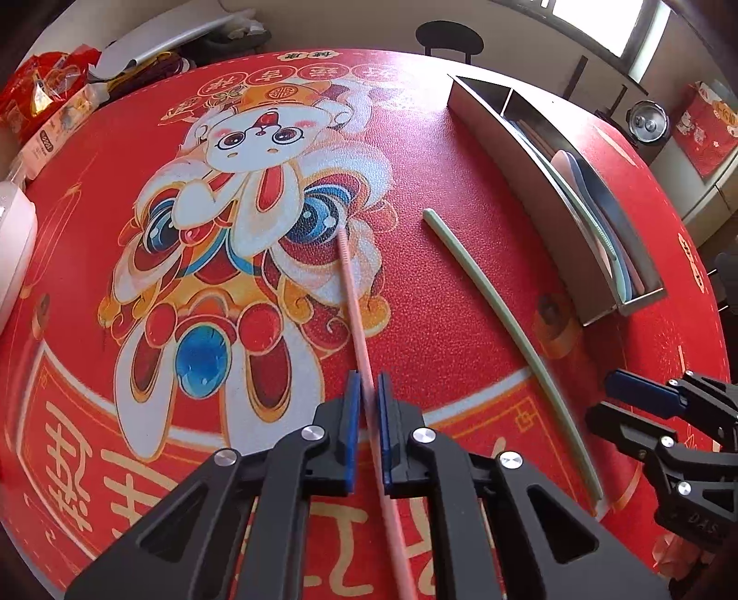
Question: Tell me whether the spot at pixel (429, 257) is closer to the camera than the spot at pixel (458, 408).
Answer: no

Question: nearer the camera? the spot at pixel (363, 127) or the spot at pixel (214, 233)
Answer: the spot at pixel (214, 233)

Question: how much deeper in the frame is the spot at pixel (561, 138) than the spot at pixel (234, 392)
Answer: 7.1 centimeters

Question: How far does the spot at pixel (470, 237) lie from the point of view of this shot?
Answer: 17.2 centimeters

